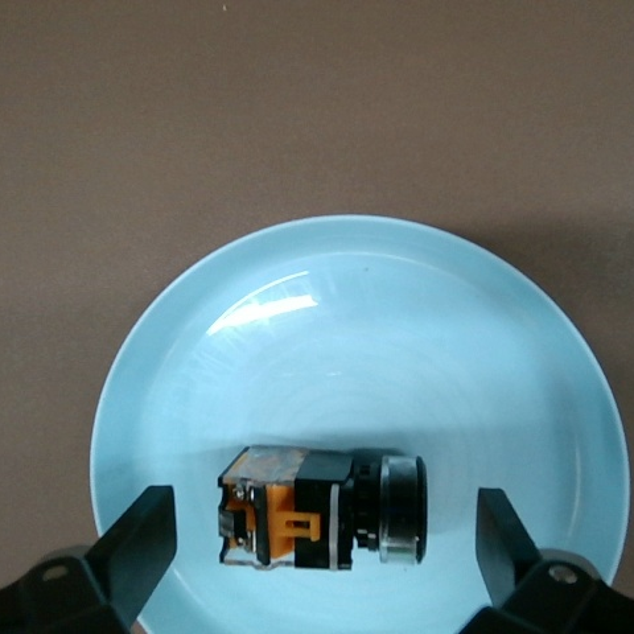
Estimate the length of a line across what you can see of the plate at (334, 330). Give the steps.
Real size ~ 17.7 cm
Opposite edges: (95, 424), (620, 424)
Size in pixels = 620 - 95 = 525 px
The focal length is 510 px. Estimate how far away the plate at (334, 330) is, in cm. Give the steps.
Depth = focal length * real size / size in pixels = 510 * 17.7 / 525 = 17.2 cm
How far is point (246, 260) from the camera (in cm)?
17.6
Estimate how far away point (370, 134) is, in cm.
18.3
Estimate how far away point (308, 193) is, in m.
0.19
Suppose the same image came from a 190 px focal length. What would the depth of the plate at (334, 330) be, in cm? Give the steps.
Depth = focal length * real size / size in pixels = 190 * 17.7 / 525 = 6.4 cm
